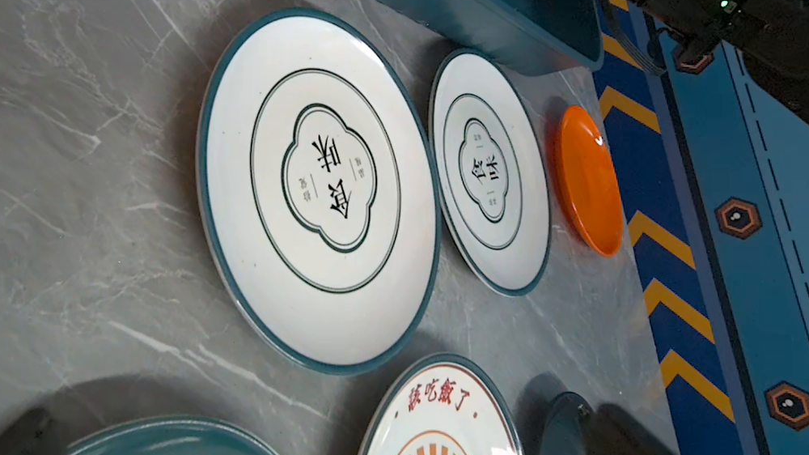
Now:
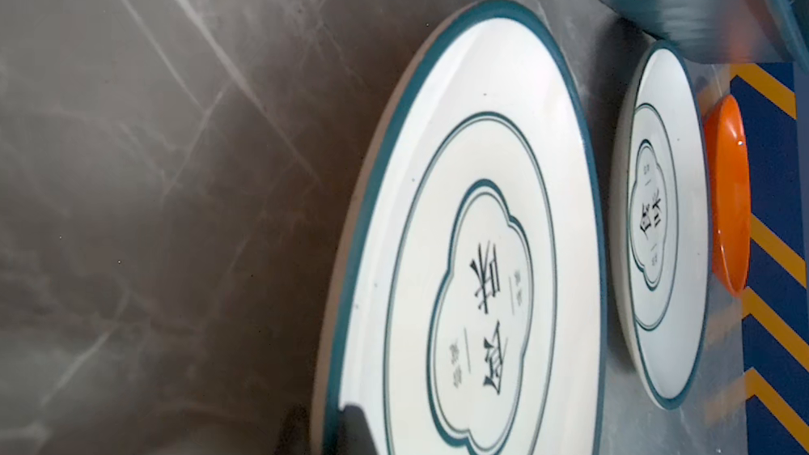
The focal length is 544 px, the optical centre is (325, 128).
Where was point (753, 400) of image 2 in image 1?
[678, 379]
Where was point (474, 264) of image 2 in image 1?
[315, 144]
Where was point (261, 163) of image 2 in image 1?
[188, 67]
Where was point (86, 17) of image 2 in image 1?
out of view
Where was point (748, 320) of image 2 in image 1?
[660, 308]
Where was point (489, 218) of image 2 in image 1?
[326, 124]
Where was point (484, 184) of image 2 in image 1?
[321, 106]
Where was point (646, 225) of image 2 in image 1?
[480, 174]
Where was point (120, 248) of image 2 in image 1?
[126, 83]
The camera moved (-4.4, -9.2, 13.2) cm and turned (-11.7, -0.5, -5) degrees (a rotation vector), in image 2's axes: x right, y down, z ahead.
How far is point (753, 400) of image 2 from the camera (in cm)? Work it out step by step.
In image 1: (678, 379)
Lens distortion: small, but non-square pixels can throw off triangulation
Estimated depth ≈ 60.2 cm
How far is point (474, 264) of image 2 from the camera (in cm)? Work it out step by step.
In image 1: (315, 144)
Lens distortion: small, but non-square pixels can throw off triangulation
Estimated depth ≈ 16.6 cm
